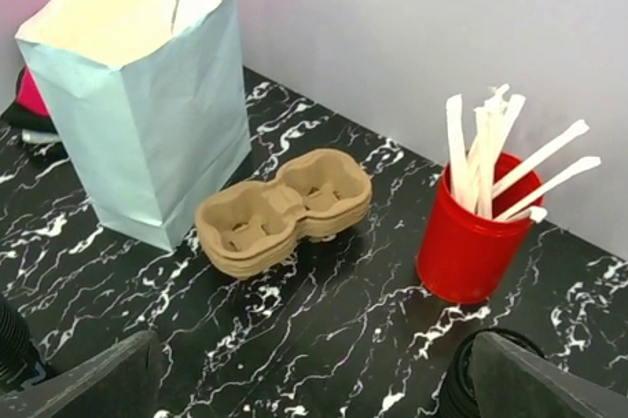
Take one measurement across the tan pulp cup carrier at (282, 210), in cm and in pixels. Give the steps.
Physical span: about 21.9 cm
Opposite edges: (203, 250), (362, 171)
Span in the image = sqrt((362 - 203)^2 + (250 - 171)^2) = 178 px
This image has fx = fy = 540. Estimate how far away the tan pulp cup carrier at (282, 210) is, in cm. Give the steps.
Distance = focal length * physical span / span in the image = 540 * 21.9 / 178 = 66.4 cm
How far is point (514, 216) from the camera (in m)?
0.536
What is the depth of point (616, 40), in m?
0.528
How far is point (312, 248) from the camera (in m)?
0.694
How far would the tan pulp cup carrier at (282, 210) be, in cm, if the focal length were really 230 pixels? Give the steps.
Distance = focal length * physical span / span in the image = 230 * 21.9 / 178 = 28.3 cm
